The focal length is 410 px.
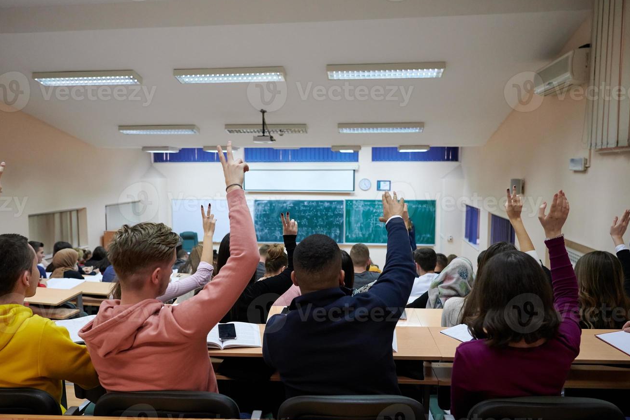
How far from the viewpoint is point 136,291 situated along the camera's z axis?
1238mm

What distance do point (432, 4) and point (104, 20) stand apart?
2.99m

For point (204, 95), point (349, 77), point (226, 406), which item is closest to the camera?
point (226, 406)

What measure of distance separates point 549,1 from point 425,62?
116 cm

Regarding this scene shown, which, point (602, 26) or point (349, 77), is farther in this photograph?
point (349, 77)

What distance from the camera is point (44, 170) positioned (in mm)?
6509

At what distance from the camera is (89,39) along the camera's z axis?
156 inches

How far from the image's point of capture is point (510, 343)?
128cm

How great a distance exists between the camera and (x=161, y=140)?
7610 mm

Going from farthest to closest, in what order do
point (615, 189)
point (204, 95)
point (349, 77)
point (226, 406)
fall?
point (204, 95), point (349, 77), point (615, 189), point (226, 406)

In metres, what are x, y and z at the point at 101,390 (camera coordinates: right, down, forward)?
(-0.94, 0.79, 1.74)

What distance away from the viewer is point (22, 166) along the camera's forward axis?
19.7 ft

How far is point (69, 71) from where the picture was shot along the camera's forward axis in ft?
14.9

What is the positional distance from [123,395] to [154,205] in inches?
375

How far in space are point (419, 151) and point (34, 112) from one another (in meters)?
7.12

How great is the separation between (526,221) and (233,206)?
5.10 meters

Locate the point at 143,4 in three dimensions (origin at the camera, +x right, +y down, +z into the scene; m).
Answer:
(-1.58, -1.90, 3.74)

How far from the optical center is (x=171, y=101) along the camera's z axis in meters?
5.67

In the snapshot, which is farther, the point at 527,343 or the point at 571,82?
the point at 571,82

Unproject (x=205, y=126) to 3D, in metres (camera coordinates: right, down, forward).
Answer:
(-1.81, -1.38, 6.68)

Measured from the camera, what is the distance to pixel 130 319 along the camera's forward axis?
1.16m

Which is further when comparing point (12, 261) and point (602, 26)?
point (602, 26)

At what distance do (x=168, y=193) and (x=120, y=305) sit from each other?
9.69 metres
